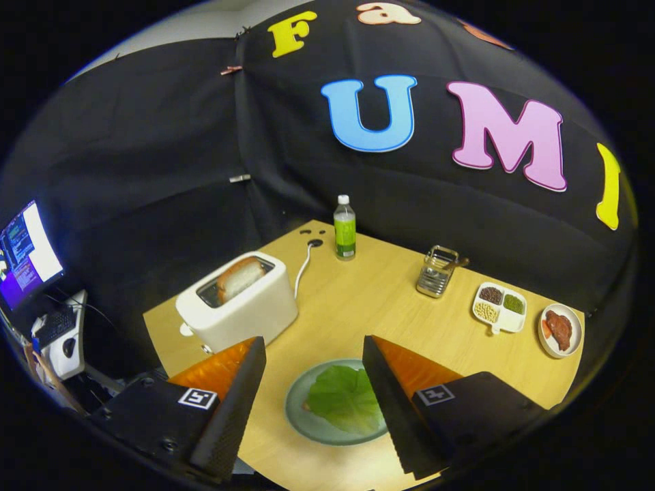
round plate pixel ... column 299, row 420
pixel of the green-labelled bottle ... column 344, row 228
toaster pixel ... column 245, row 310
